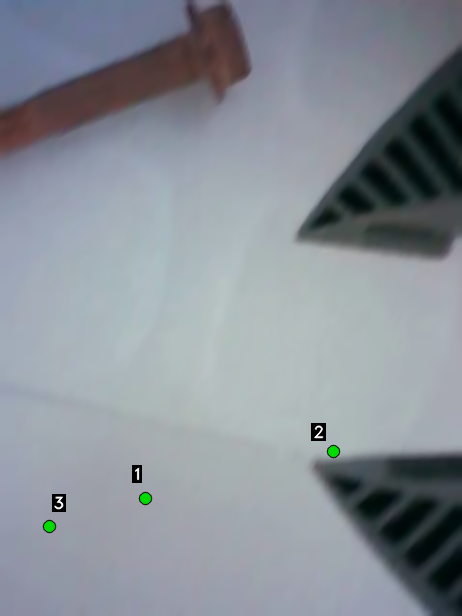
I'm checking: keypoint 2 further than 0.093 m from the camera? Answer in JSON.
{"value": true}
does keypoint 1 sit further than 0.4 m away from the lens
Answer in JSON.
{"value": false}
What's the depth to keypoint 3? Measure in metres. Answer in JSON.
{"value_m": 0.213}
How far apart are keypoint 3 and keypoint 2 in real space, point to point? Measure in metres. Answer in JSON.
{"value_m": 0.144}
